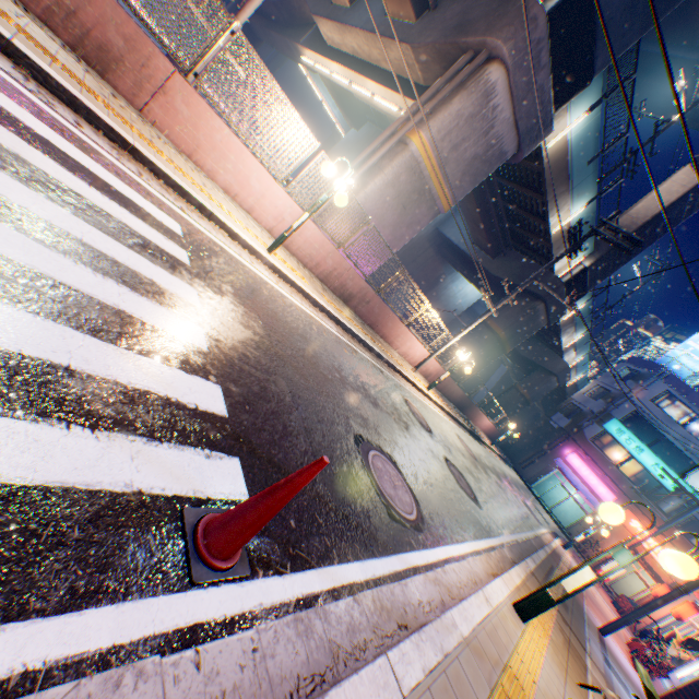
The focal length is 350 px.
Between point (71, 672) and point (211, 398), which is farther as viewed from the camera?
point (211, 398)

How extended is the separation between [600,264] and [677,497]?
14.4 meters

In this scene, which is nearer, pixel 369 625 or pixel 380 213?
pixel 369 625

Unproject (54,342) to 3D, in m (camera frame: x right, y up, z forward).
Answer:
(-1.70, 0.04, 2.01)

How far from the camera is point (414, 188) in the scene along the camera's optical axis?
37.9 ft

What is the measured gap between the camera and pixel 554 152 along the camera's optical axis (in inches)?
548

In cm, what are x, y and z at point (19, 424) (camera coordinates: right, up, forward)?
(-149, -34, 158)

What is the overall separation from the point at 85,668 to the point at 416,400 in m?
11.4

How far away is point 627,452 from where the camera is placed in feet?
99.2

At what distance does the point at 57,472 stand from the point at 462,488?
8480 millimetres

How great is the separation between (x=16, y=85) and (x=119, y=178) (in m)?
1.16

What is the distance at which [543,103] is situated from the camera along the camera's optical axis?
1120 cm

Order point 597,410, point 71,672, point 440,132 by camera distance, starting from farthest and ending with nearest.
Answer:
1. point 597,410
2. point 440,132
3. point 71,672

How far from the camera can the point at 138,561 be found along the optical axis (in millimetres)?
1601

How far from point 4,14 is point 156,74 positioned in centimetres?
205

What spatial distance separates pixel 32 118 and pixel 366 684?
5.54 m

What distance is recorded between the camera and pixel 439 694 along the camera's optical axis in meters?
2.35

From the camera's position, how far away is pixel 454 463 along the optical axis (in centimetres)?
991

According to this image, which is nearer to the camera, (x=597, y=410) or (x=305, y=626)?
(x=305, y=626)

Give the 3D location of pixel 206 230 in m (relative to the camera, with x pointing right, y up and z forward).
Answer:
(-2.32, 1.93, 5.70)

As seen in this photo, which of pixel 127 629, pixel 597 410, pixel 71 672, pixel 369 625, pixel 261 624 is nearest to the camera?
pixel 71 672

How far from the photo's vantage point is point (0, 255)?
2.11 metres

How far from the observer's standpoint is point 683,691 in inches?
334
